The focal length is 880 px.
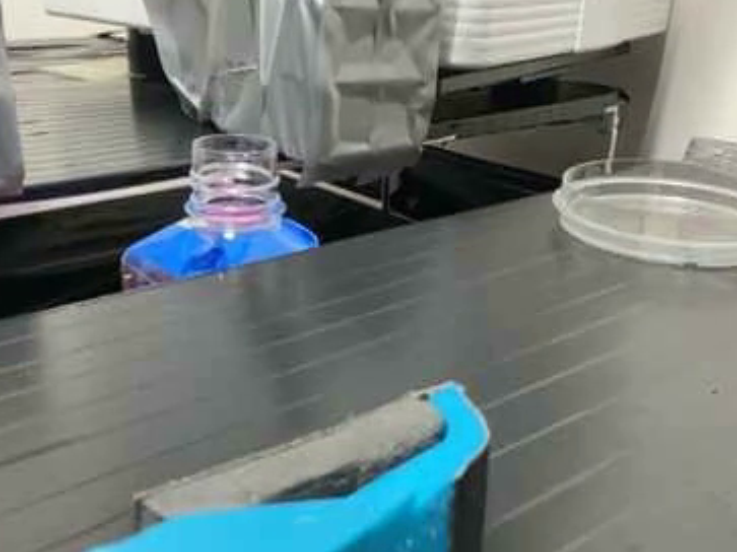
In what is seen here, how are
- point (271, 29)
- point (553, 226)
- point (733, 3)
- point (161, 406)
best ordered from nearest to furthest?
point (161, 406)
point (553, 226)
point (271, 29)
point (733, 3)

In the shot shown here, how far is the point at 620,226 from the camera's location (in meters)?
0.376

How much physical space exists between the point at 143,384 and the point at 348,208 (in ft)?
2.206

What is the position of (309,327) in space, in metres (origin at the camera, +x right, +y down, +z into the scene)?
(-0.018, 0.016, 0.273)

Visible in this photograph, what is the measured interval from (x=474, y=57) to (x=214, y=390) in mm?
328

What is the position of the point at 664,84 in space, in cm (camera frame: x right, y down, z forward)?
(25.3, -16.4, 77.0)

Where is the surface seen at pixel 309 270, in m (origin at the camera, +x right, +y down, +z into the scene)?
(-0.021, -0.002, 0.318)

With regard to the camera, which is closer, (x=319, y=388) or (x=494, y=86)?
(x=319, y=388)

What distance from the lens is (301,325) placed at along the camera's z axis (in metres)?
0.274

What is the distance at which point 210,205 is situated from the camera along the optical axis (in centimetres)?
34.9

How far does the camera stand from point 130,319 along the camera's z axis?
0.272 m

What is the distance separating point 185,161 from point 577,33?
27.8 cm

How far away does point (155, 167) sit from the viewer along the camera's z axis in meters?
0.442

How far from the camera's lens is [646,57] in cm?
77.5

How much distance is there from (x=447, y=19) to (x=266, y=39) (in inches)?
4.22

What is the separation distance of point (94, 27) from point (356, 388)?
2.650ft

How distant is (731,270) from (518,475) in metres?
0.176

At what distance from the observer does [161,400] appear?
0.228 metres

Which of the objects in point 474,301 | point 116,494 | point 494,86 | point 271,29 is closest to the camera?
point 116,494

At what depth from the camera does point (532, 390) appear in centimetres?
23.9

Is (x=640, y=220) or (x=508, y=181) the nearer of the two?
(x=640, y=220)

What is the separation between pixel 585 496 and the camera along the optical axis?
0.636 ft

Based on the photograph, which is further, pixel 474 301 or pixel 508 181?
pixel 508 181
